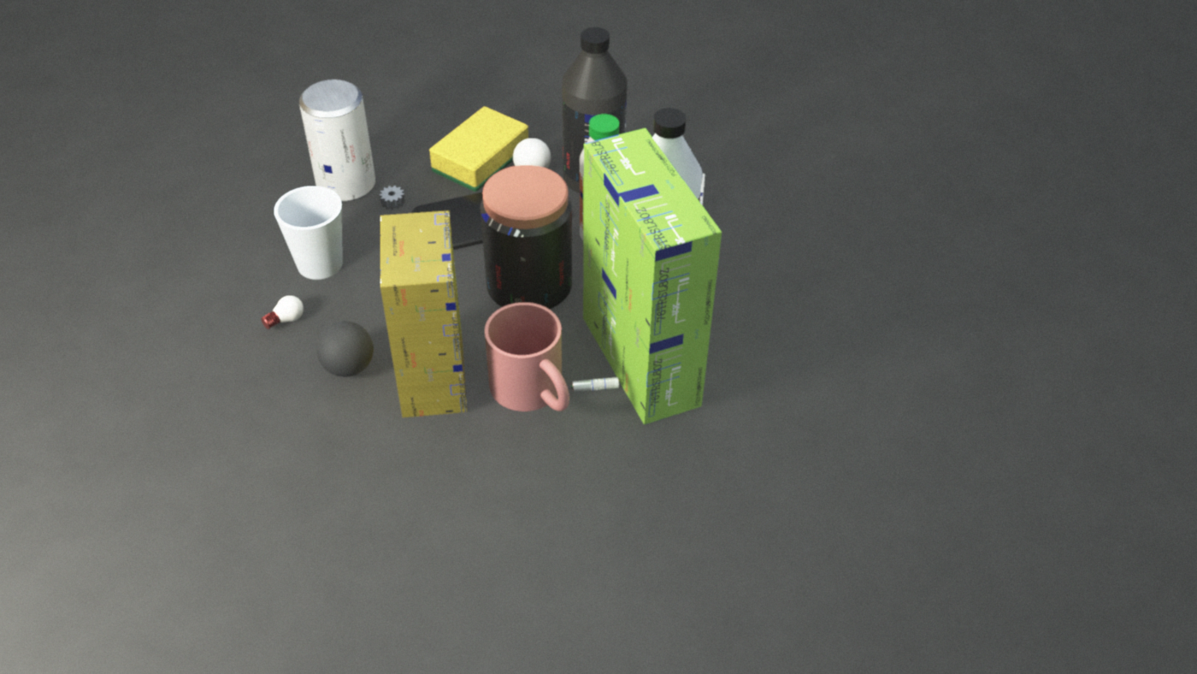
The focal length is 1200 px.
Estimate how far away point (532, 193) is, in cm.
115.0
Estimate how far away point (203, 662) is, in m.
0.95
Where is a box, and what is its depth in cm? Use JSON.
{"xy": [422, 312], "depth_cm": 102.7}
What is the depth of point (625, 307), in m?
1.07
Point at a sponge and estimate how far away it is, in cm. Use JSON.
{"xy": [478, 148], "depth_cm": 135.3}
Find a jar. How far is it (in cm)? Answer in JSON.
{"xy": [527, 236], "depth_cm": 113.7}
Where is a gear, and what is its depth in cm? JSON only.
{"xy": [392, 198], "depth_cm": 132.3}
